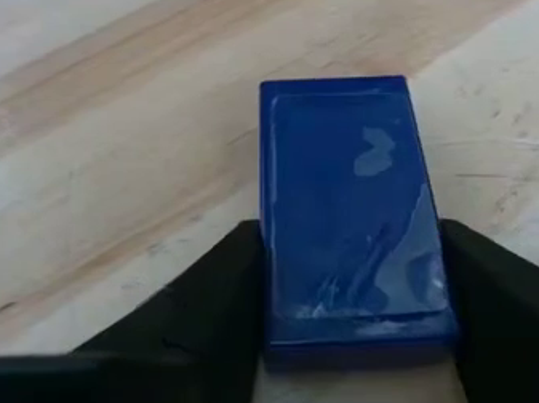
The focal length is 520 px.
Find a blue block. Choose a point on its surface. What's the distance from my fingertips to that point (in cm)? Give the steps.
Where the fingertips would meet: at (362, 249), depth ≈ 10.9 cm
Blue block: at (359, 314), depth ≈ 8.2 cm
Ahead = object depth − fingertip depth = 8.2 − 10.9 = -2.7 cm
Right of the fingertips ≈ -0.3 cm
Down from the fingertips ≈ 0.6 cm
Distance = √(ahead² + right² + down²) = √((-2.7)² + (-0.3)² + 0.6²) = 2.8 cm
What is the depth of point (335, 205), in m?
0.09
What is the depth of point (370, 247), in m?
0.09
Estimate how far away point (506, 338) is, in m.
0.07
